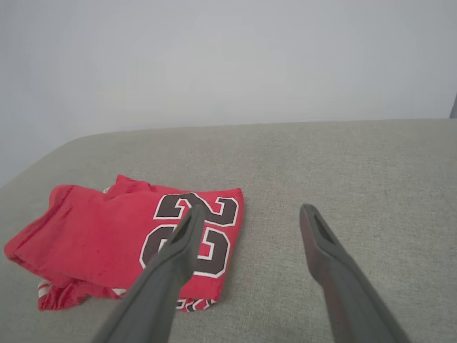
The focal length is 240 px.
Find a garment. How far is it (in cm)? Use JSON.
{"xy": [124, 243], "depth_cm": 22.5}
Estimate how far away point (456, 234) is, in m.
0.209
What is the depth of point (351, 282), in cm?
6.7
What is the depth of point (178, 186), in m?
0.343
